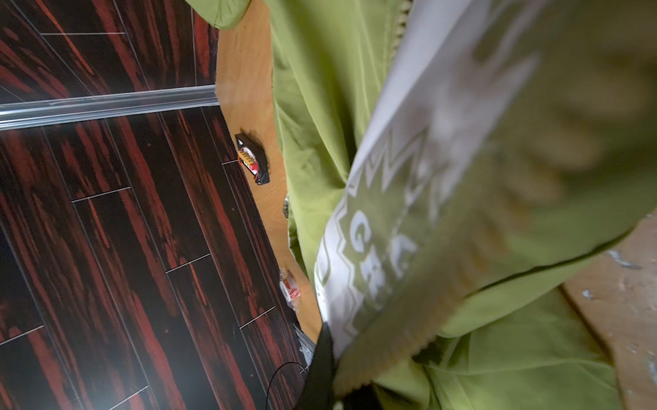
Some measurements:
The z-distance from the camera to pixel x=514, y=308 is 11.4cm.
Pixel x=345, y=378 sits 6.3cm from the camera.
Of pixel x=296, y=386 and pixel x=299, y=208, the one farther from the camera is pixel x=296, y=386.
